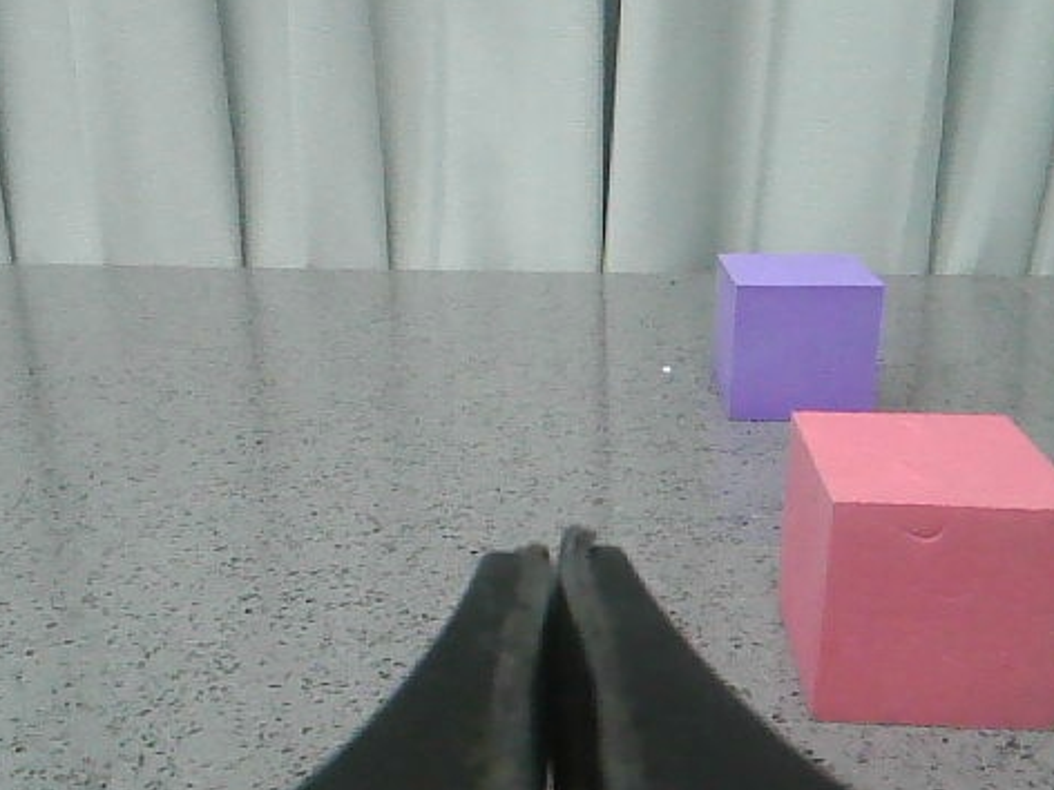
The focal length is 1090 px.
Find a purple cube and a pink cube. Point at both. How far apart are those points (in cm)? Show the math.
Purple cube: pixel (800, 315), depth ~ 45.3 cm
Pink cube: pixel (934, 530), depth ~ 25.3 cm
Difference across the image ~ 6.1 cm
Depth difference = 45.3 - 25.3 = 20.0 cm
Total distance = sqrt(difference across the image**2 + depth difference**2) = sqrt(6.1**2 + 20.0**2) = 20.9 cm
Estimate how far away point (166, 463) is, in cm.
42.6
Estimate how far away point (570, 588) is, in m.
0.108
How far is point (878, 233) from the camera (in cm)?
71.0
